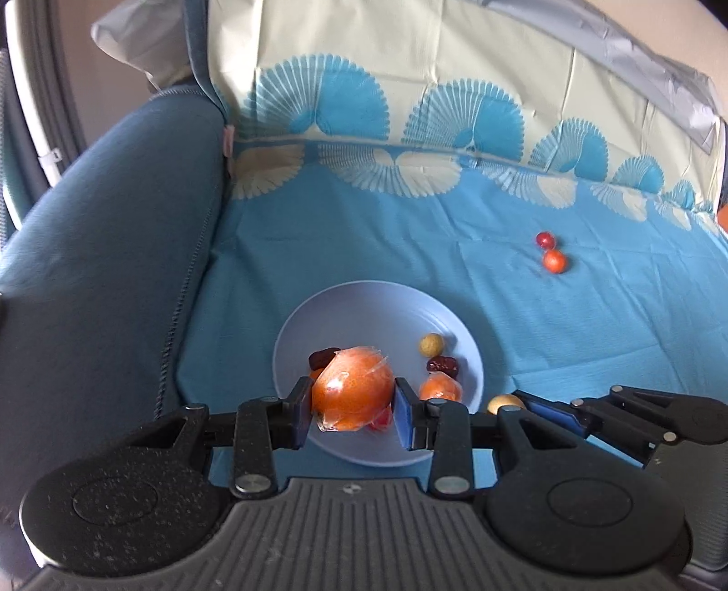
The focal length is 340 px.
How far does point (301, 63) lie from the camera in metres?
0.460

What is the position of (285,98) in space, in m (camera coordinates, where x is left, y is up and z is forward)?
(0.118, 0.350, 0.494)

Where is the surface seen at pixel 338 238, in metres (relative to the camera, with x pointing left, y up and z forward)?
(0.022, 0.088, 0.452)

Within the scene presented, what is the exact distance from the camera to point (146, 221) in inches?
10.81

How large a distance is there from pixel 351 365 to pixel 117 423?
0.563 ft

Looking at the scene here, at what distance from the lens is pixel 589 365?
0.344 meters

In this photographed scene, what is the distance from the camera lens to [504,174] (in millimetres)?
603

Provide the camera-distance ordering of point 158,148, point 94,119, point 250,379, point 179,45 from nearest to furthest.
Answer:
point 250,379 → point 158,148 → point 179,45 → point 94,119

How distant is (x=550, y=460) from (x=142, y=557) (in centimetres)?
8.3

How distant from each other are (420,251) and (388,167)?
22.1 centimetres

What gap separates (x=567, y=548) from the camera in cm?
3.7

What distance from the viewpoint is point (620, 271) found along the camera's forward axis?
46.8cm

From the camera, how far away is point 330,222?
47.3 cm

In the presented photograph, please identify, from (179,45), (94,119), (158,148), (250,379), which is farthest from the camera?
(94,119)

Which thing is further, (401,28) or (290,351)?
(401,28)

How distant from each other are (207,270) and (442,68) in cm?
52.4

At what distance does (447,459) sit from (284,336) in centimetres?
26.0

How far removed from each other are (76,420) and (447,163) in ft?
2.192

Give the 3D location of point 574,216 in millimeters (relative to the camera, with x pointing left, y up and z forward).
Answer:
(-435, 173, 553)

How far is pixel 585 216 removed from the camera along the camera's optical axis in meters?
0.560

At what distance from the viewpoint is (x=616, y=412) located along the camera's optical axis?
0.131 meters

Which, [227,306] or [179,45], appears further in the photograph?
[179,45]

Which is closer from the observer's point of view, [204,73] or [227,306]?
[227,306]
